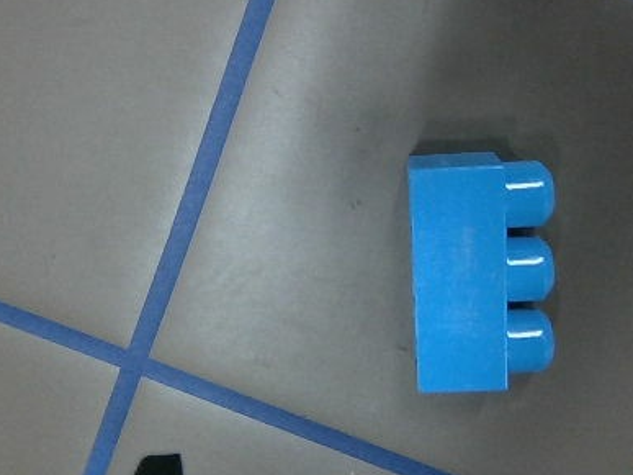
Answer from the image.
The camera sees the spot at pixel (121, 97) at a depth of 32.7cm.
The distance between the camera and the spot at pixel (170, 197) comes out to 33.8cm.
Measured from the camera, the spot at pixel (108, 148) is 33.4cm away.
Measured from the camera, the spot at pixel (80, 331) is 36.1cm away.
